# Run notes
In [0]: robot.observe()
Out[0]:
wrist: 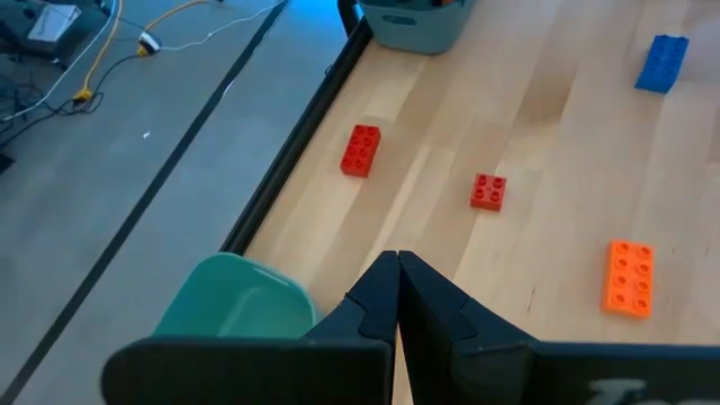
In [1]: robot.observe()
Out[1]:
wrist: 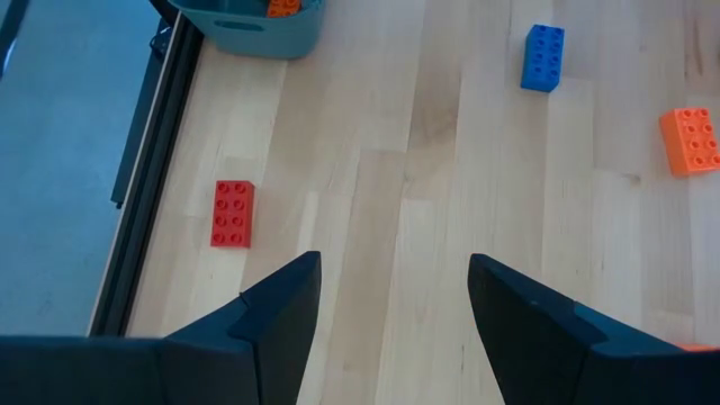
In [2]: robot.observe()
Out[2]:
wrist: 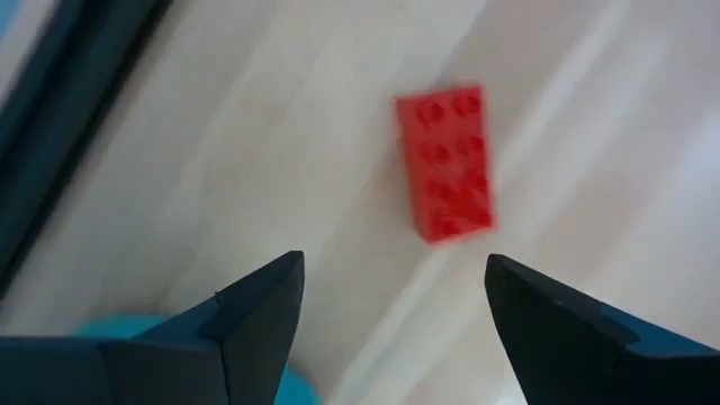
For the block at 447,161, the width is 0.035 m.
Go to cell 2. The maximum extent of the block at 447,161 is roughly 0.062 m.
